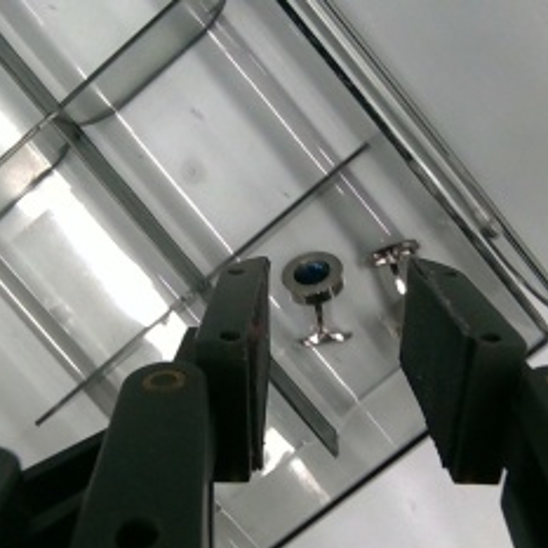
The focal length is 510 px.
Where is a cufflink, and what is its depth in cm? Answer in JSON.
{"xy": [313, 295], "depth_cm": 14.3}
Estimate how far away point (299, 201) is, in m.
0.151
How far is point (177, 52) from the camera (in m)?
0.147
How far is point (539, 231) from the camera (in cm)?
15.3
